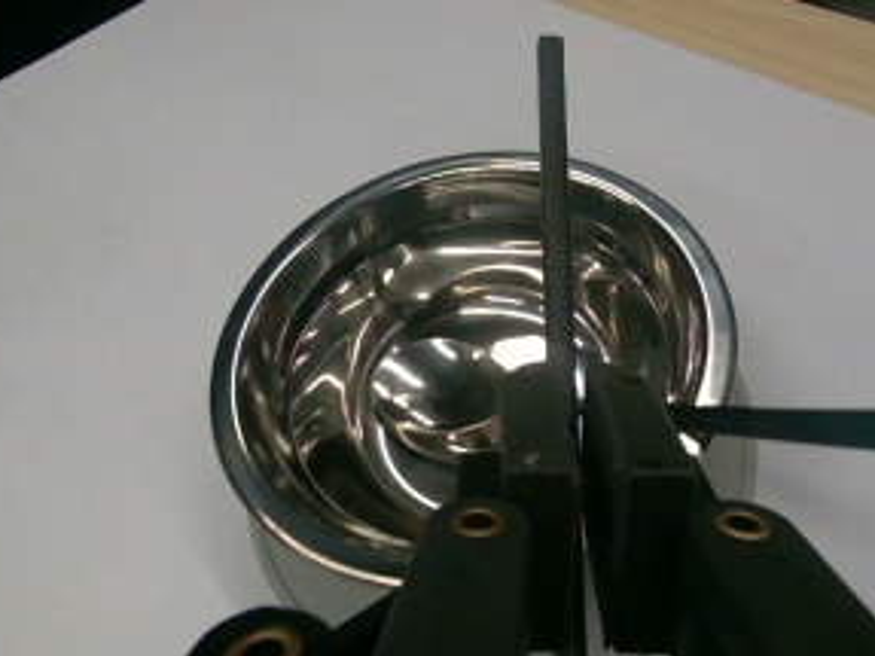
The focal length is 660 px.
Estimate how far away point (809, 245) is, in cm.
24.0
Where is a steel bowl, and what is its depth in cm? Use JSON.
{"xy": [410, 266], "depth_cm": 21.8}
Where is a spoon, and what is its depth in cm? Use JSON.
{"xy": [434, 389], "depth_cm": 21.2}
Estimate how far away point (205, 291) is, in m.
0.265
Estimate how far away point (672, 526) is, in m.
0.075
